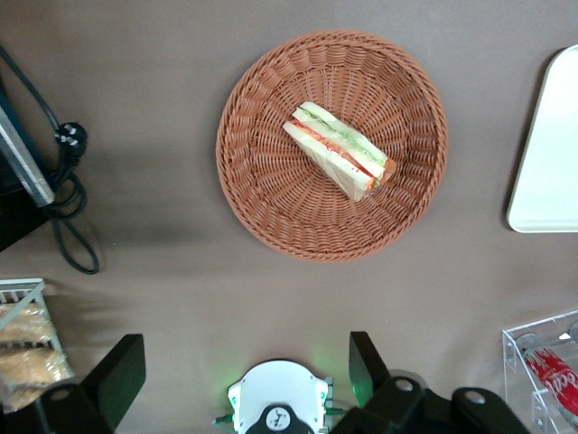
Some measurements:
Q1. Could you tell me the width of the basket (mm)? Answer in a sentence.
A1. The width across the basket works out to 290 mm.

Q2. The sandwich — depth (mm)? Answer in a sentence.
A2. The sandwich appears at a camera distance of 394 mm.

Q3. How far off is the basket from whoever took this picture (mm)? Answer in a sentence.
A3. From the look of it, the basket is 498 mm from the camera.

